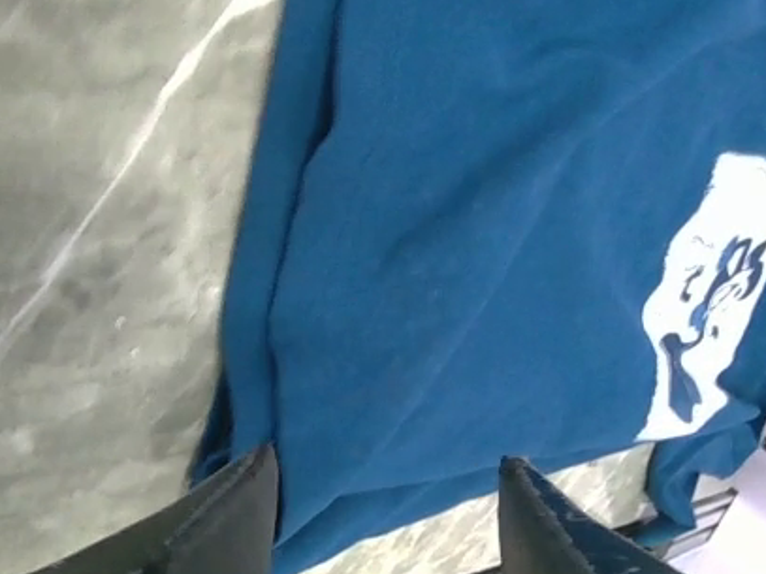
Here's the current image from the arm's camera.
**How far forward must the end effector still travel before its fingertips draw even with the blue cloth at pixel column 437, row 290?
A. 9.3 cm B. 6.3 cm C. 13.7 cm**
A. 9.3 cm

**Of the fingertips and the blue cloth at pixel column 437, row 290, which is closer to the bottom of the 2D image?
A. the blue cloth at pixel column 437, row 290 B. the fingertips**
B. the fingertips

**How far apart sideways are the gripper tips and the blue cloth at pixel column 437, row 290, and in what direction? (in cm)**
Right: 1.2 cm.

